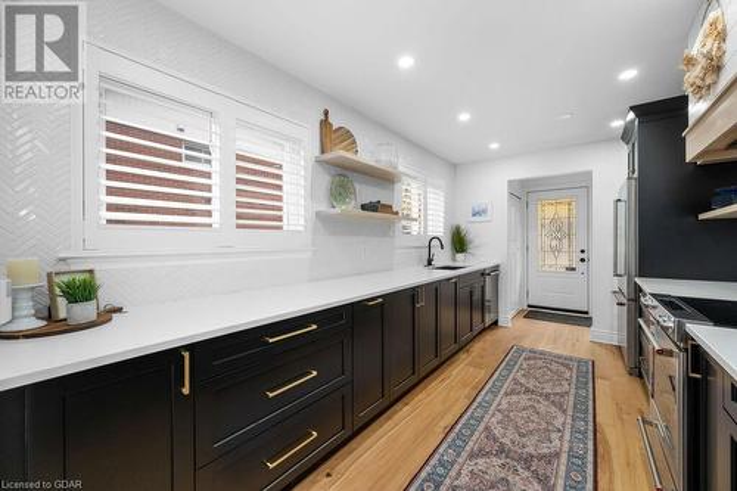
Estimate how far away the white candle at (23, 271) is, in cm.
111.5
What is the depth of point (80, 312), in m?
1.171
